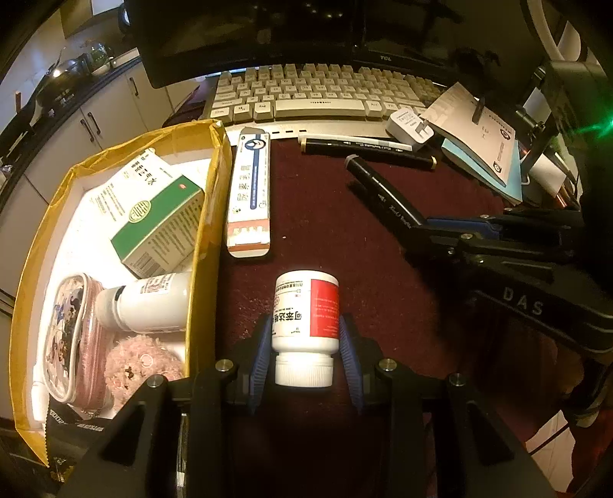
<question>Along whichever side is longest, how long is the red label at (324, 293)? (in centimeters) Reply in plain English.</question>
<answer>Physically, the red label at (324, 293) is about 2.8 cm in length.</answer>
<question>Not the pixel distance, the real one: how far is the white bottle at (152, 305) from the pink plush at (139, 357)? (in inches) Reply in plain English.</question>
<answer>The Euclidean distance from the white bottle at (152, 305) to the pink plush at (139, 357) measures 1.2 in.</answer>
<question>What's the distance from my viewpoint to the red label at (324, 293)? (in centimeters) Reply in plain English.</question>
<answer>Relative to the camera, the red label at (324, 293) sits at a depth of 11.3 cm.</answer>
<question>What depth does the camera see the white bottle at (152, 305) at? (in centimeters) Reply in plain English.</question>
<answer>From the viewpoint of this photo, the white bottle at (152, 305) is 10.8 cm away.</answer>
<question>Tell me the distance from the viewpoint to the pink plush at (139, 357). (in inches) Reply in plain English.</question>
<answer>Relative to the camera, the pink plush at (139, 357) sits at a depth of 3.8 in.</answer>
